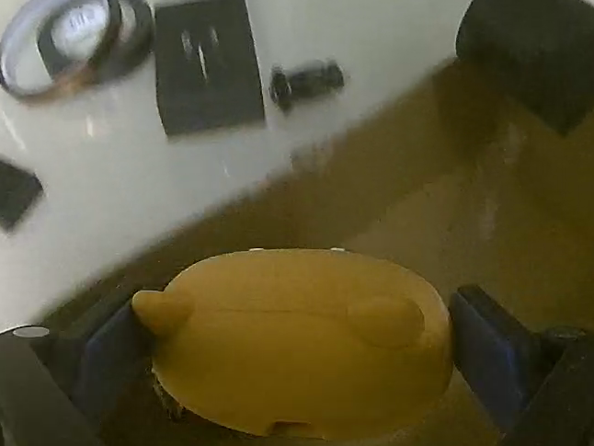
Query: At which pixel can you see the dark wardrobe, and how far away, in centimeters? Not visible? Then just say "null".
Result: null
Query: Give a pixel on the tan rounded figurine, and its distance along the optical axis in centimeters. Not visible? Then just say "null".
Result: column 299, row 347, 12.7 cm
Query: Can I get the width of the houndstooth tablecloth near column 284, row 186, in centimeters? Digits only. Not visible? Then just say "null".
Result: null
